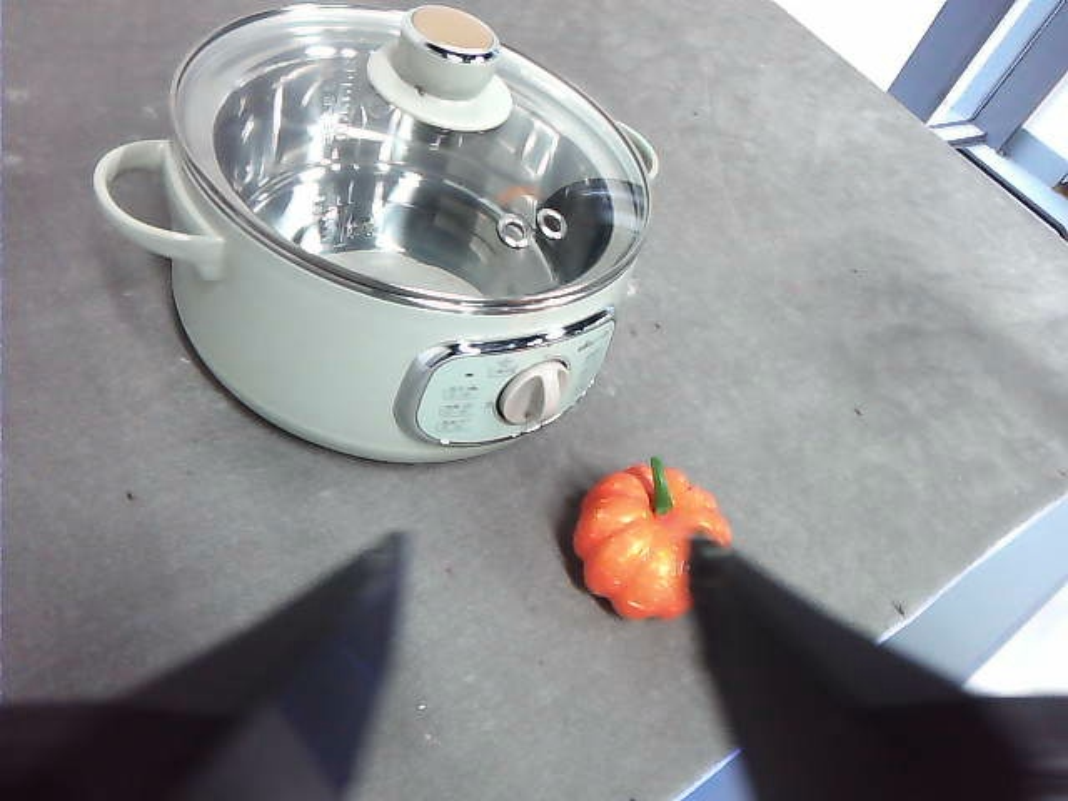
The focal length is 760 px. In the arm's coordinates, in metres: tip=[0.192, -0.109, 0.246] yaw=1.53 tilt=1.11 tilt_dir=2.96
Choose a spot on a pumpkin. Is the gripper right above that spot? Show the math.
Pumpkin: at (649, 541)
Spot straight below the gripper: below the picture
Error right in the picture ≈ 0.109 m
Error up in the picture ≈ 0.135 m
Picture right, in the arm's axes = (cos(yaw), sin(yaw)) = (cos(1.53), sin(1.53)) = (0.041, 0.999)
Picture up, in the arm's axes = (-sin(yaw), cos(yaw)) = (-0.999, 0.041)
Move = error right × picture right + error up × picture up = 0.109 × (0.041, 0.999) + 0.135 × (-0.999, 0.041) = (-0.130, 0.114) m
Goal = tip + move = (0.192, -0.109) + (-0.130, 0.114) = (0.062, 0.005) m
Length of the move = √((-0.130)² + 0.114²) = 0.173 m
Lined up (within 0.02 m)? 0.173 ≥ 0.02, so no
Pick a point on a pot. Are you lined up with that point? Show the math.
Pot: at (371, 319)
Spot straight below the gripper: below the picture
Error right in the picture ≈ -0.044 m
Error up in the picture ≈ 0.173 m
Picture right, in the arm's axes = (cos(yaw), sin(yaw)) = (cos(1.53), sin(1.53)) = (0.041, 0.999)
Picture up, in the arm's axes = (-sin(yaw), cos(yaw)) = (-0.999, 0.041)
Move = error right × picture right + error up × picture up = -0.044 × (0.041, 0.999) + 0.173 × (-0.999, 0.041) = (-0.175, -0.037) m
Goal = tip + move = (0.192, -0.109) + (-0.175, -0.037) = (0.017, -0.146) m
Length of the move = √((-0.175)² + (-0.037)²) = 0.179 m
Lined up (within 0.02 m)? 0.179 ≥ 0.02, so no
